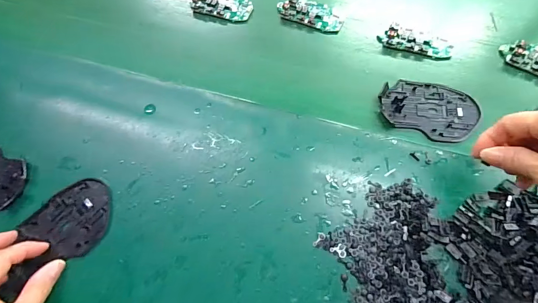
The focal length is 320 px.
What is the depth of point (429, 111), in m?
0.378
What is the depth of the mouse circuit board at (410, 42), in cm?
43.0
